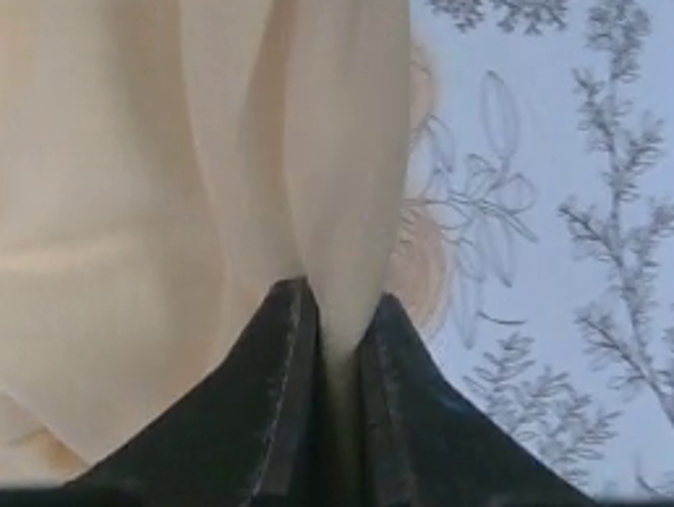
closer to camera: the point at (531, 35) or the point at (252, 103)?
the point at (252, 103)
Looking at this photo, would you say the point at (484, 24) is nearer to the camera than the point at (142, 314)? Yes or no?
no
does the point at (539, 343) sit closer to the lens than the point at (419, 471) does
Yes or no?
no
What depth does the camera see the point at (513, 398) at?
246mm
